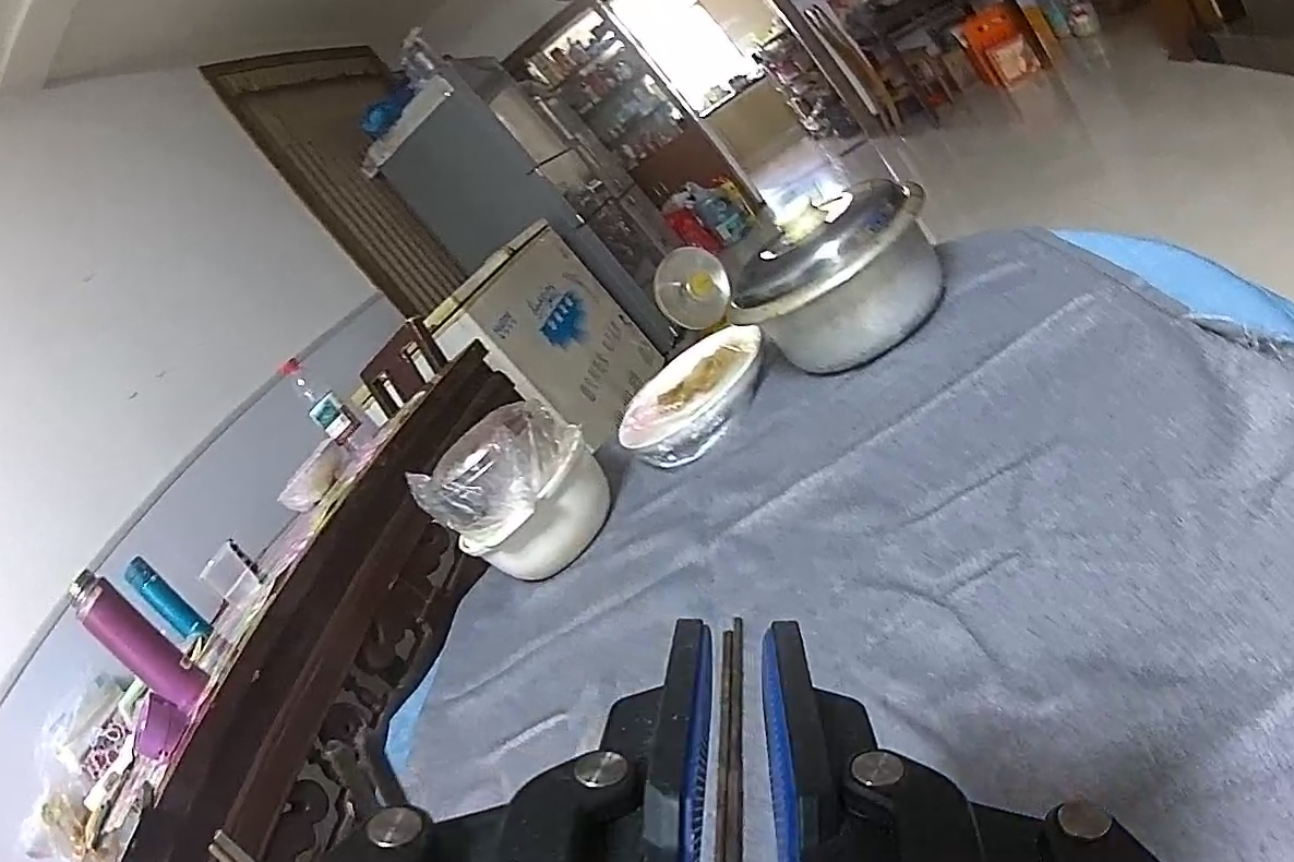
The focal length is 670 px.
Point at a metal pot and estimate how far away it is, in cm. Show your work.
Location: (839, 291)
Endpoints: (811, 229), (881, 354)
Span in the image = √((881 - 811)² + (354 - 229)²) = 143 px
Actual span ≈ 12.6 cm
Distance from the camera = focal length · actual span / span in the image = 670 · 12.6 / 143 = 59.0 cm
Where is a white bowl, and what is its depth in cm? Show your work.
Location: (573, 509)
Endpoints: (494, 565), (606, 479)
Span in the image = √((606 - 494)² + (565 - 479)²) = 141 px
Actual span ≈ 15.0 cm
Distance from the camera = focal length · actual span / span in the image = 670 · 15.0 / 141 = 71.3 cm
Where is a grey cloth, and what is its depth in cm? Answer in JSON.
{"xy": [1100, 548], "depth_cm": 30.3}
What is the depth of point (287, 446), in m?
1.754
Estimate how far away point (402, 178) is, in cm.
277.3
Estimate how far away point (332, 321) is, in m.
2.166
